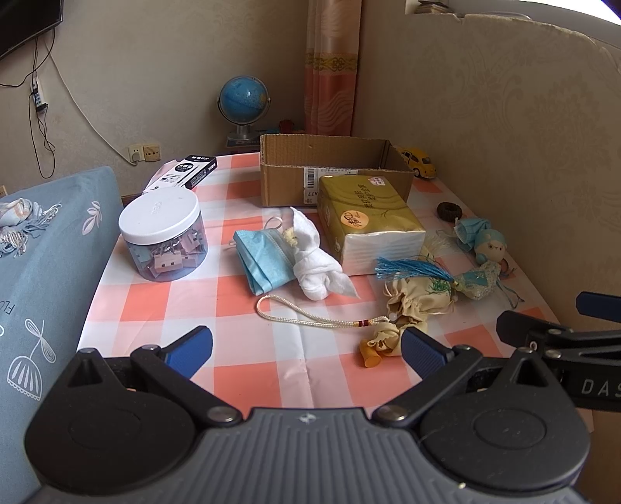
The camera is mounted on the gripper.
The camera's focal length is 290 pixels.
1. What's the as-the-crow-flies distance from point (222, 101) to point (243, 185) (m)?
Around 0.787 m.
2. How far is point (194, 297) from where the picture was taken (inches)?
Approximately 11.4 in.
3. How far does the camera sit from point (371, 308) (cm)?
It's about 28.6 cm away.
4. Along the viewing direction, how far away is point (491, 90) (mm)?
Maybe 342 mm.
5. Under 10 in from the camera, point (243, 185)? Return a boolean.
False
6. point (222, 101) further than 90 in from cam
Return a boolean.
False
